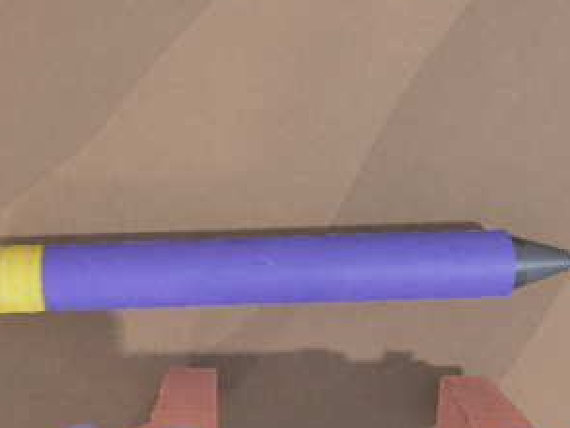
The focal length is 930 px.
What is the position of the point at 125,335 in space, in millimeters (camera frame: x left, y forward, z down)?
(30, 173, 23)

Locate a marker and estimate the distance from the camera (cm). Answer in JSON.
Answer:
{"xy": [267, 271], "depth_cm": 16.1}

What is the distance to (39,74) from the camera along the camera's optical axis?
0.164 meters

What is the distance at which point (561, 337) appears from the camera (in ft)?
0.589

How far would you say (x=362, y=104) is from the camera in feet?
0.555

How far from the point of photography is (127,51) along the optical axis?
164mm

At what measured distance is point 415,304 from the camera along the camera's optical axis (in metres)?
0.176

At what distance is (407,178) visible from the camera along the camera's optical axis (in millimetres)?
172

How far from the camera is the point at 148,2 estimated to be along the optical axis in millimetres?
163

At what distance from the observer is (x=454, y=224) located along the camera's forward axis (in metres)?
0.174
